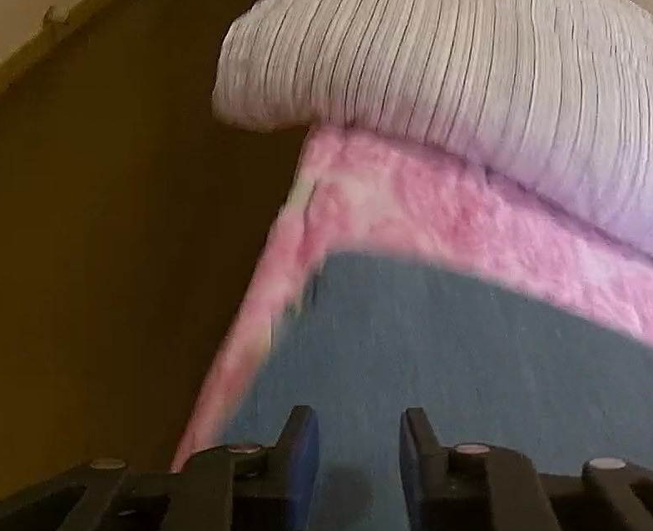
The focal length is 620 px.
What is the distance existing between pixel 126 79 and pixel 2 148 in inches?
15.58

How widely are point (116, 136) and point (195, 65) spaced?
0.36m

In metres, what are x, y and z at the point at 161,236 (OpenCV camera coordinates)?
(-0.345, -0.060, 1.253)

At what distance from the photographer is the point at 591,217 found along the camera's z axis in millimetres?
532

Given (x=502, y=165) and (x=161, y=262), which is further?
(x=161, y=262)

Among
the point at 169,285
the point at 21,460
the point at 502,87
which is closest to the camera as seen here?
the point at 502,87

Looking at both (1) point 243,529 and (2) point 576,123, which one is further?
(2) point 576,123

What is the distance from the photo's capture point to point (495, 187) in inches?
20.94

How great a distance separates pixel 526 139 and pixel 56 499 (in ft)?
1.60

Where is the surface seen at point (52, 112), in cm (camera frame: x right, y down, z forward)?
(-70.7, -39.0, 143.7)

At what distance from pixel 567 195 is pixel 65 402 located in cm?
88.8

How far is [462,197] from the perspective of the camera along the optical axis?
0.52 meters

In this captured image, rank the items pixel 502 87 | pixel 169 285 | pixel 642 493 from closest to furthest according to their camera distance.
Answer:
pixel 642 493 < pixel 502 87 < pixel 169 285

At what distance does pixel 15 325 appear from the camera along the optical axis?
1.07 m

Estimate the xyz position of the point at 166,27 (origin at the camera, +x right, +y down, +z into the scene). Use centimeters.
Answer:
(-48.8, -71.2, 170.8)

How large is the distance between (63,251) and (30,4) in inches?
27.93

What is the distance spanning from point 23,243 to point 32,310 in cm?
17.3

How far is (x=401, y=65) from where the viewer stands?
0.47 meters

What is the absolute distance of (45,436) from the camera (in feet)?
3.14

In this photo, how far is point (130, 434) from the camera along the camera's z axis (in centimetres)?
99.1

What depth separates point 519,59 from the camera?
0.51 meters

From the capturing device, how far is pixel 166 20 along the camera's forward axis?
5.671 feet

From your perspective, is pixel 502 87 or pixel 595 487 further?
pixel 502 87
